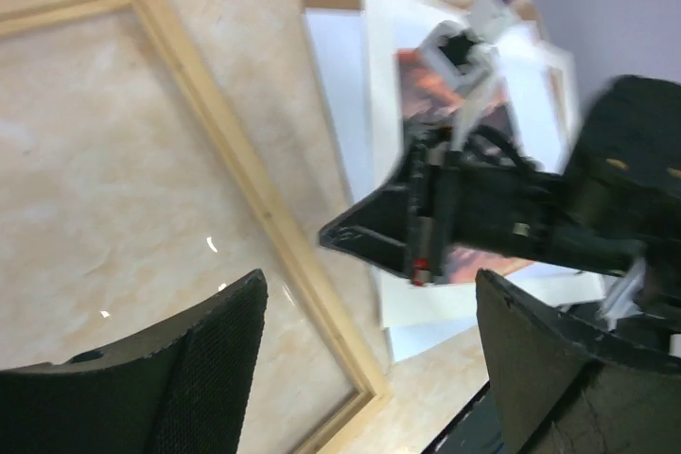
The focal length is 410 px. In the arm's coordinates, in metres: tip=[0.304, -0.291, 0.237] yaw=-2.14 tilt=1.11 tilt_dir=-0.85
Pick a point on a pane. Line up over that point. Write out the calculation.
Pane: pixel (113, 231)
Where the gripper would land: (240, 287)
Error right in the image ≈ -0.095 m
Error up in the image ≈ 0.040 m
Image right, in the arm's axes = (cos(yaw), sin(yaw)) = (cos(-2.14), sin(-2.14)) = (-0.539, -0.842)
Image up, in the arm's axes = (-sin(yaw), cos(yaw)) = (0.842, -0.539)
Move = error right * image right + error up * image up = -0.095 * (-0.539, -0.842) + 0.040 * (0.842, -0.539) = (0.085, 0.058) m
Target = tip + move = (0.304, -0.291) + (0.085, 0.058) = (0.389, -0.233) m
Distance to move = sqrt(0.085^2 + 0.058^2) = 0.103 m
Already lined up (within 0.02 m)? 0.103 >= 0.02, so no
